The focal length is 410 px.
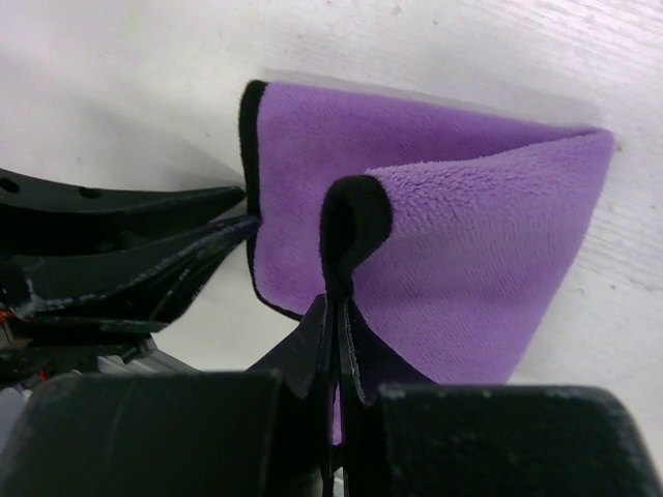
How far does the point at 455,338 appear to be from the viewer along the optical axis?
0.18m

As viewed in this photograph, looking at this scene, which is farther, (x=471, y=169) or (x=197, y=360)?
(x=197, y=360)

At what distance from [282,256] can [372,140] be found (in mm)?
91

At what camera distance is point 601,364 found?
0.22 meters

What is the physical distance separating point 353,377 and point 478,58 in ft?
0.51

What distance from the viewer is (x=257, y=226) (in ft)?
0.79

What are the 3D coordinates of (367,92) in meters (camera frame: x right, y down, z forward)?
(0.013, -0.078, 0.196)

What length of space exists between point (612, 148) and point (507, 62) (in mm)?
57

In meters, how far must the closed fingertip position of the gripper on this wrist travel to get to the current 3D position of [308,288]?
0.10

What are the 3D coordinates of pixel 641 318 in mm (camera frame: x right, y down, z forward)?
(149, 31, 199)

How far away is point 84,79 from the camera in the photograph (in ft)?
0.81

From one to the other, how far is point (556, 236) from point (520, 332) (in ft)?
0.16

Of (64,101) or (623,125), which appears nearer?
(623,125)

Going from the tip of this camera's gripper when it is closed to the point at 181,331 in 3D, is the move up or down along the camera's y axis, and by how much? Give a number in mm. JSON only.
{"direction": "down", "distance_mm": 44}

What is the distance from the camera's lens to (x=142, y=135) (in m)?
0.25

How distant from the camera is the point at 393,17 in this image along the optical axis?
0.583 ft

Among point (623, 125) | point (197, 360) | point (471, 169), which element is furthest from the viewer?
point (197, 360)

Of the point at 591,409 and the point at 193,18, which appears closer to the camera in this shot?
the point at 591,409

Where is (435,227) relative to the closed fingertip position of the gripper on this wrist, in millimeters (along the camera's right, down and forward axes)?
(36, -28, -4)

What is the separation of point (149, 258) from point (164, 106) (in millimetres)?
104

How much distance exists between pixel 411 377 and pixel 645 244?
0.544ft

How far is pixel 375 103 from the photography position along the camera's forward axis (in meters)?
0.19

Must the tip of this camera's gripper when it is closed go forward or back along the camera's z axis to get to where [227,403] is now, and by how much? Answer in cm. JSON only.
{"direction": "back", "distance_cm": 11.6}

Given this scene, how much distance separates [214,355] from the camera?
32.6 cm

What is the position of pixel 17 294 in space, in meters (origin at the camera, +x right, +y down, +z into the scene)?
(-0.117, 0.014, 0.146)

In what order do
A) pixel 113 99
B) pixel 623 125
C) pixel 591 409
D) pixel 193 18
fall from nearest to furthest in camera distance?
pixel 591 409, pixel 623 125, pixel 193 18, pixel 113 99

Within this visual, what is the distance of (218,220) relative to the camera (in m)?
0.24
